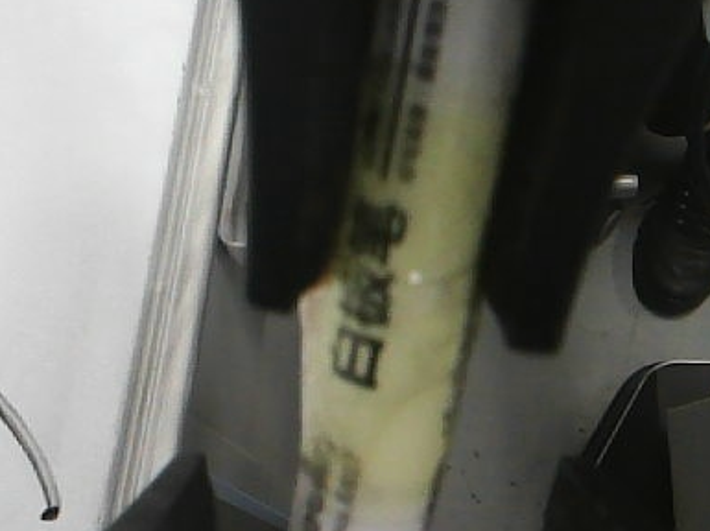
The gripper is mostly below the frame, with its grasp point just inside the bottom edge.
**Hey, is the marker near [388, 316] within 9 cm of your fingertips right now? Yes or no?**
Yes

